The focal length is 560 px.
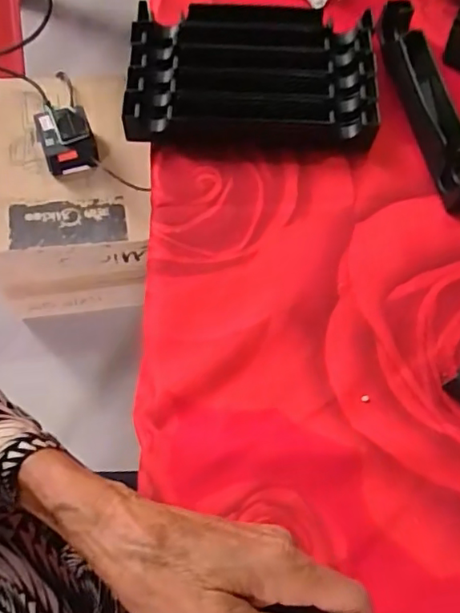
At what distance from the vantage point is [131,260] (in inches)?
31.97

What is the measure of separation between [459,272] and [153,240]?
0.754ft

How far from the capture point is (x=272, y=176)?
0.451 meters

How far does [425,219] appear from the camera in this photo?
1.468ft

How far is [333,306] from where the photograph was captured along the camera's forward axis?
1.324ft

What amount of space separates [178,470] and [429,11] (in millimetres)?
478

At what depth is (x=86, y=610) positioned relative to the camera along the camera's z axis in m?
0.353

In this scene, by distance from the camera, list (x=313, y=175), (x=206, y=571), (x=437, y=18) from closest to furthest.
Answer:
(x=206, y=571) → (x=313, y=175) → (x=437, y=18)

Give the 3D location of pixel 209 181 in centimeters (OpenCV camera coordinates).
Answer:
(-1.7, -9.6, 44.9)

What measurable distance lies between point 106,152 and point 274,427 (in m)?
0.608

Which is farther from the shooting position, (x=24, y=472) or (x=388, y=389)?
(x=388, y=389)

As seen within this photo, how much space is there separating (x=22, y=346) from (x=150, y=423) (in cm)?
63.0

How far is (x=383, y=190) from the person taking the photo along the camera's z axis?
18.02 inches

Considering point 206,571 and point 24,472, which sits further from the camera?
point 24,472

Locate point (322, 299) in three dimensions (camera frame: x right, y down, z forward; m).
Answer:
(0.066, -0.003, 0.405)

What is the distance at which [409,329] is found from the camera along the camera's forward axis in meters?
0.400

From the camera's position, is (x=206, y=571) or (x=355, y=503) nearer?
(x=206, y=571)

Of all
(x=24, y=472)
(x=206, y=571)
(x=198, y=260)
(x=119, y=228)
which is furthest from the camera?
(x=119, y=228)

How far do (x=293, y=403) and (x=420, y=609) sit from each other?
0.140 metres

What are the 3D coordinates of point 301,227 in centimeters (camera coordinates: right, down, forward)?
(5.4, -5.7, 43.1)

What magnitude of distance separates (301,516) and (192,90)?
32.6 cm

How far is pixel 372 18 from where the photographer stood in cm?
51.2

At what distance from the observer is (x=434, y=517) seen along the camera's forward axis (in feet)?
1.109
